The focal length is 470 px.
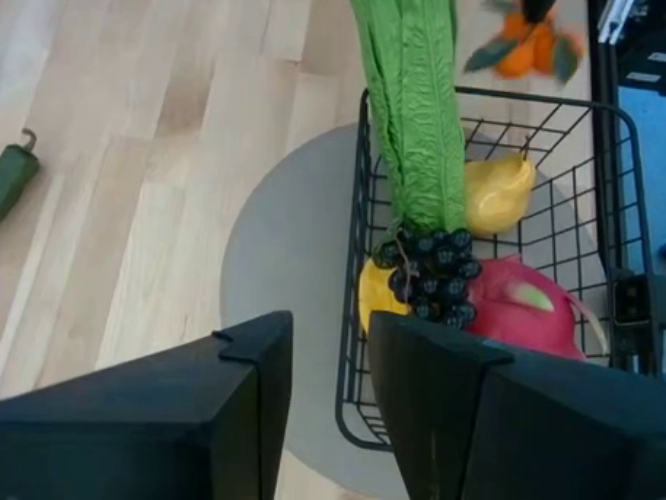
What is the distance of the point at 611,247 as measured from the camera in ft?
1.674

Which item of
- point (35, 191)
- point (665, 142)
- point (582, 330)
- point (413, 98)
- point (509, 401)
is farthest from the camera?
point (665, 142)

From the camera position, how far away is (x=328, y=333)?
45.4 cm

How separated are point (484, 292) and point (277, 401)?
34.1 cm

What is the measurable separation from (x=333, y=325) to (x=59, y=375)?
0.850 ft

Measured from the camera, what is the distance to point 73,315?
1.403 feet

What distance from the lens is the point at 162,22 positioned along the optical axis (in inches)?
21.29

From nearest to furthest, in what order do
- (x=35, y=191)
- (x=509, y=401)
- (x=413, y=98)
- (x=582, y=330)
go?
1. (x=509, y=401)
2. (x=413, y=98)
3. (x=582, y=330)
4. (x=35, y=191)

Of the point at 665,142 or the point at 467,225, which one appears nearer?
the point at 467,225

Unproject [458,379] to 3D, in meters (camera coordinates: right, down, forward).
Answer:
(0.018, 0.019, 0.070)

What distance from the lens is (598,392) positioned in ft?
0.175

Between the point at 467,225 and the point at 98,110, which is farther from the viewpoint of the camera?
the point at 98,110

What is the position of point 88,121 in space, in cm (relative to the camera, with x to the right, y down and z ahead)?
(-26.7, -14.0, 49.1)

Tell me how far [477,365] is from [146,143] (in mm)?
496

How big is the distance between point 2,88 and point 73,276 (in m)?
0.242

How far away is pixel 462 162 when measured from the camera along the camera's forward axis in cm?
39.2

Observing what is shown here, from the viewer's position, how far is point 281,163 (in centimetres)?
50.4

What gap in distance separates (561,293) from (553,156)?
0.218 meters

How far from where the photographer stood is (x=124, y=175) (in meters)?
0.478

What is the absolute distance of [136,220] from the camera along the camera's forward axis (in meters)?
0.464

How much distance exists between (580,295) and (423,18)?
31.6cm

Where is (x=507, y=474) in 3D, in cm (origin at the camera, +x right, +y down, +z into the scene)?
(2.0, 2.6, 5.6)

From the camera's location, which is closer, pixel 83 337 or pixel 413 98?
pixel 413 98
